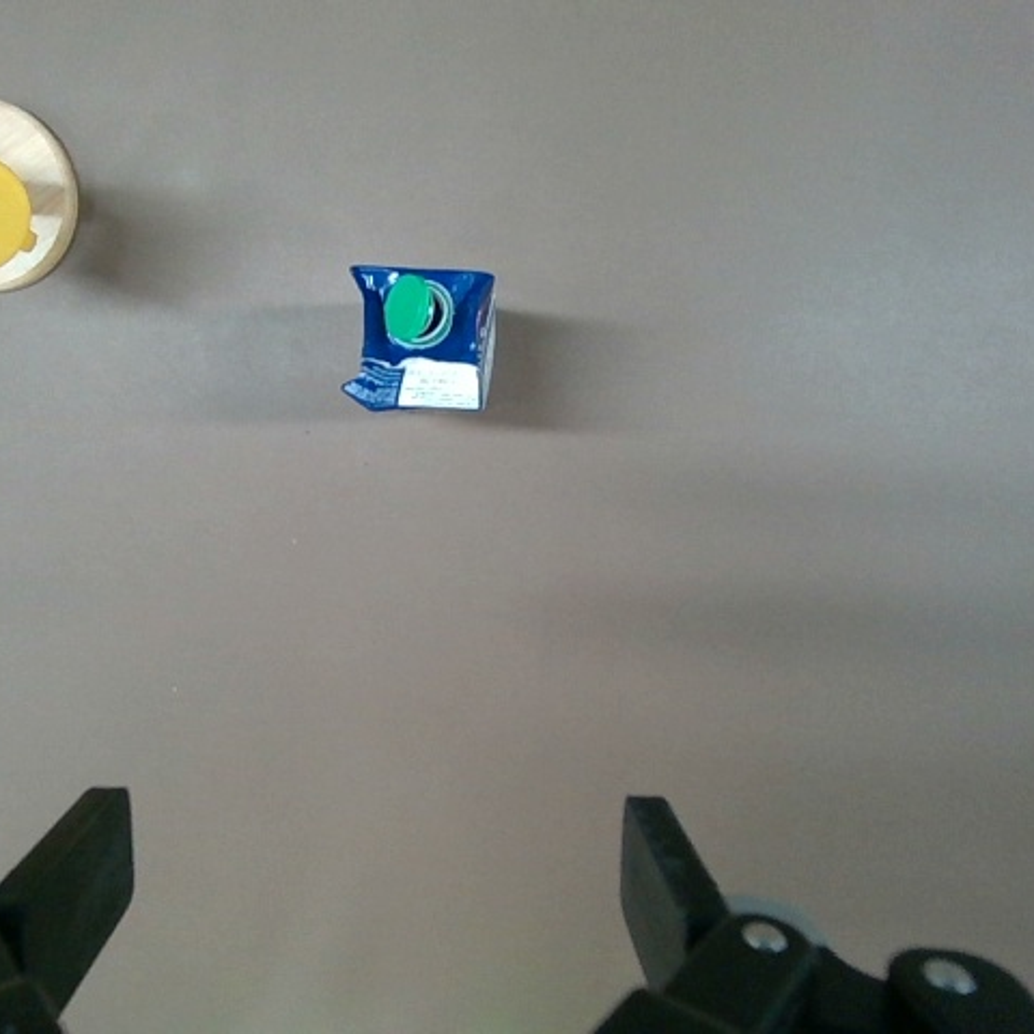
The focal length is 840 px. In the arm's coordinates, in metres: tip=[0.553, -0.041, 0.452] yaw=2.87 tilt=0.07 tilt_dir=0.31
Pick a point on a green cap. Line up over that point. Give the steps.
Green cap: at (408, 300)
Where the gripper would land: (456, 530)
Offset right in the image ≈ -0.013 m
Offset up in the image ≈ 0.137 m
Image right, in the arm's axes = (cos(yaw), sin(yaw)) = (cos(2.87), sin(2.87)) = (-0.963, 0.268)
Image up, in the arm's axes = (-sin(yaw), cos(yaw)) = (-0.268, -0.963)
Move = offset right · image right + offset up · image up = -0.013 · (-0.963, 0.268) + 0.137 · (-0.268, -0.963) = (-0.024, -0.135) m
Goal = tip + move = (0.553, -0.041) + (-0.024, -0.135) = (0.529, -0.176) m
Length of the move = √((-0.024)² + (-0.135)²) = 0.137 m
Lined up already (within 0.02 m)? 0.137 ≥ 0.02, so no
